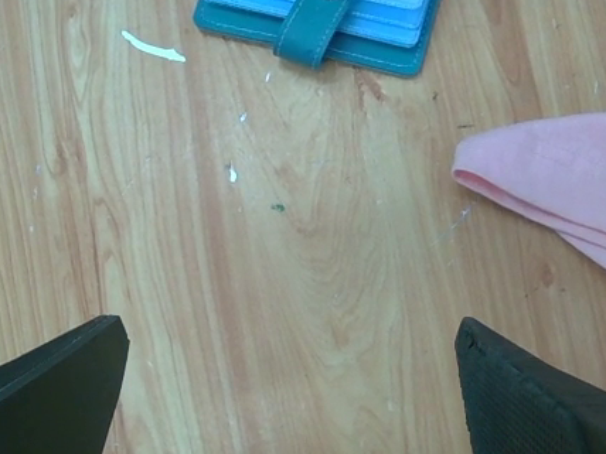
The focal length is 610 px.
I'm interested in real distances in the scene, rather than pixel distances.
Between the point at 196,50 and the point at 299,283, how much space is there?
0.382 ft

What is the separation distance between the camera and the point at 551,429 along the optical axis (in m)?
0.09

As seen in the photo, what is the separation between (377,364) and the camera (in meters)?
0.26

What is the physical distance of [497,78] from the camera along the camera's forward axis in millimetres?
263

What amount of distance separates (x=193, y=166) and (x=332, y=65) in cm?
7.6

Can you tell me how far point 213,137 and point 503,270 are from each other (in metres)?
0.14

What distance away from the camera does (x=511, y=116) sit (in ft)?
0.85

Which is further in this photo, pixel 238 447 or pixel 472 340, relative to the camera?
pixel 238 447

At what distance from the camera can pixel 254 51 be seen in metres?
0.28

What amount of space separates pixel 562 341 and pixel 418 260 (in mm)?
68

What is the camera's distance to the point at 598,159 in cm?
24.4

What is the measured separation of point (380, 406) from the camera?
0.835 feet

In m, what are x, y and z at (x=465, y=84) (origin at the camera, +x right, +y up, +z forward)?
(0.070, 0.061, 0.264)

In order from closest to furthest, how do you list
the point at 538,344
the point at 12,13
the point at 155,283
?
the point at 538,344 → the point at 155,283 → the point at 12,13

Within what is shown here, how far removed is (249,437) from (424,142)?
0.486 ft

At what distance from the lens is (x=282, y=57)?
267 mm

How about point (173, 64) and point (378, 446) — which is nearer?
point (378, 446)

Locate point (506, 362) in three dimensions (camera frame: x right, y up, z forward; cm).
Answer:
(3.7, -2.5, 11.0)

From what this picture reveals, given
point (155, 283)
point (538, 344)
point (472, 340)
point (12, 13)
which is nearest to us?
point (472, 340)

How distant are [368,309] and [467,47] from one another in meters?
0.12

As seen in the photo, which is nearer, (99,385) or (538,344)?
(99,385)

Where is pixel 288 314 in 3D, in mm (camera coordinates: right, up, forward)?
(-6, -38, 263)

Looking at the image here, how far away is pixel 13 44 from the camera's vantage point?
293mm
